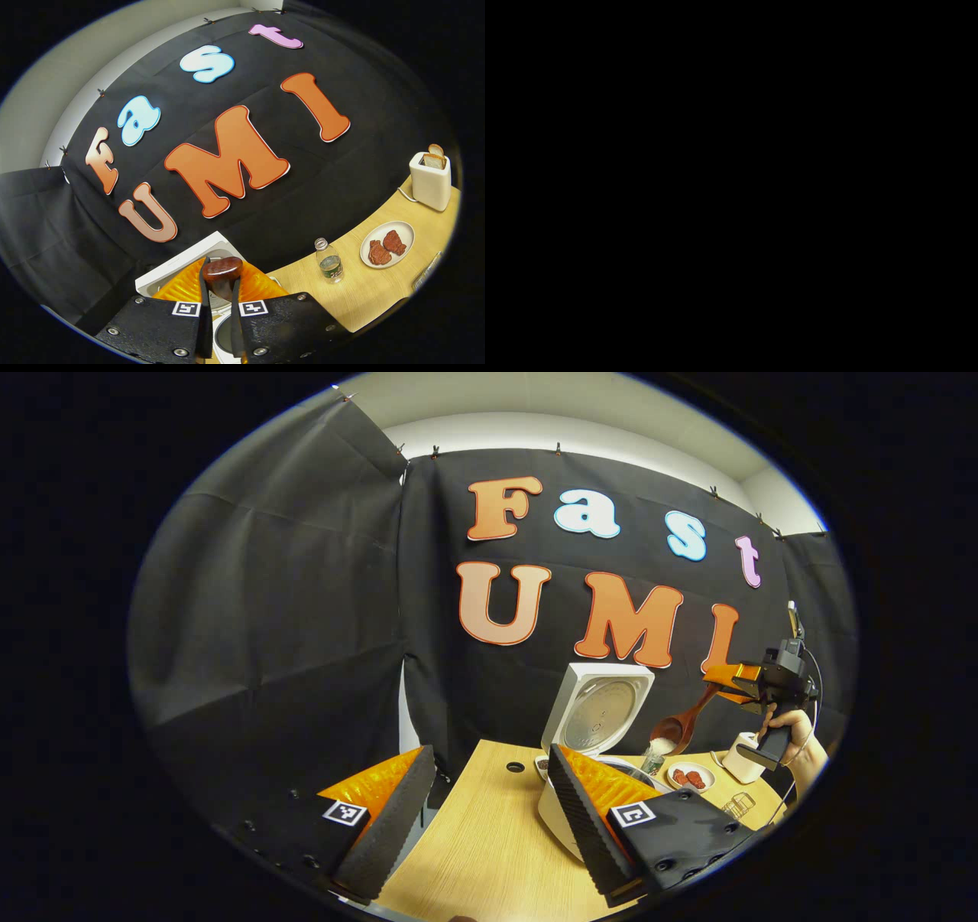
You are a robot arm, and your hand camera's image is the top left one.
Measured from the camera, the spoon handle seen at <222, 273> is 9.7 centimetres away.
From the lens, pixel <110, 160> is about 59.0 centimetres away.
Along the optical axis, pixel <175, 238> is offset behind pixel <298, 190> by 9.3 centimetres.
